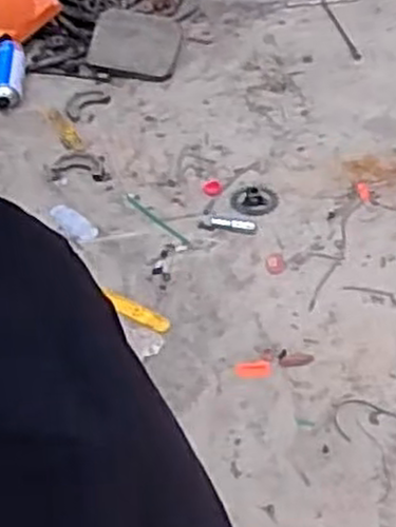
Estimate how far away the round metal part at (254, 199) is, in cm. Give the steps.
Edge pixels: (230, 201), (278, 201)
Real size ≈ 8.6 cm
Size in the image = 278 - 230 = 48 px
Focal length ≈ 810 px
Distance from the camera = focal length × real size / size in the image = 810 × 8.6 / 48 = 145.1 cm
